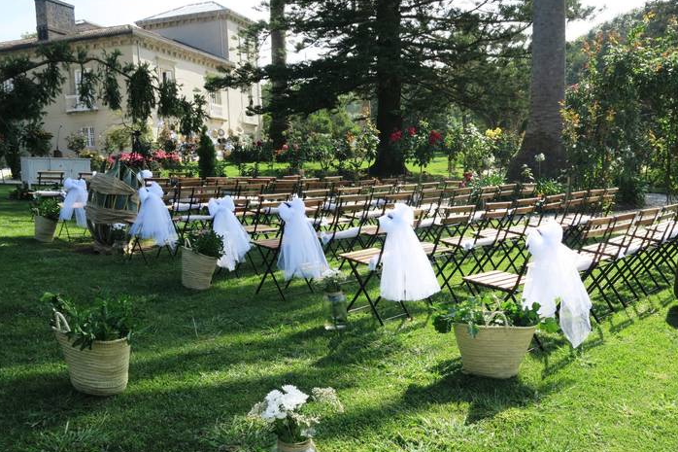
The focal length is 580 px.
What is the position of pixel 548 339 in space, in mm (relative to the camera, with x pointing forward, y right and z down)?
(4909, 1808, 981)

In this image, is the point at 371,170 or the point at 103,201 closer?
the point at 103,201

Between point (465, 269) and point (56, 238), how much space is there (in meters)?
6.67

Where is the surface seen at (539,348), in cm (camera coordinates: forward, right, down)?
(468, 165, 101)

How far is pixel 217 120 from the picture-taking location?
35.5 meters

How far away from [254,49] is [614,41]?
39.9 feet

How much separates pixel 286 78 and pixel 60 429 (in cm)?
1606

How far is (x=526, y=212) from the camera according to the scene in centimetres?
767

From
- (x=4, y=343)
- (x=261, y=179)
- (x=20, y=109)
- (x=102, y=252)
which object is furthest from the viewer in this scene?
(x=20, y=109)

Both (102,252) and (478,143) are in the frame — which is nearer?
(102,252)

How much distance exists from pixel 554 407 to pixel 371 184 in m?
9.61

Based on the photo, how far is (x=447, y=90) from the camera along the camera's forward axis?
19.8m

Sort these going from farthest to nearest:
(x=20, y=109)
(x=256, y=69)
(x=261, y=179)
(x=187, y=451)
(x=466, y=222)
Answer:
(x=256, y=69) → (x=20, y=109) → (x=261, y=179) → (x=466, y=222) → (x=187, y=451)

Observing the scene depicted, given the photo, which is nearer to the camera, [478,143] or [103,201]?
[103,201]

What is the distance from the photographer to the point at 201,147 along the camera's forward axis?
17982 millimetres

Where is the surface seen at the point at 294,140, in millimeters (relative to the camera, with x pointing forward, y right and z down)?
(20426, -1525, -2965)

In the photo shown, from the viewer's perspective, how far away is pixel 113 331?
3634 millimetres

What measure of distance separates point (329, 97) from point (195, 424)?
15684 mm

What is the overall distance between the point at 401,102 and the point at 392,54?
156 inches

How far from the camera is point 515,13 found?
59.3ft

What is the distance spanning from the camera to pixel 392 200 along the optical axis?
9.03 meters

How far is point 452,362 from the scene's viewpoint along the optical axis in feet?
14.4

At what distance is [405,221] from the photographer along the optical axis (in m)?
5.03
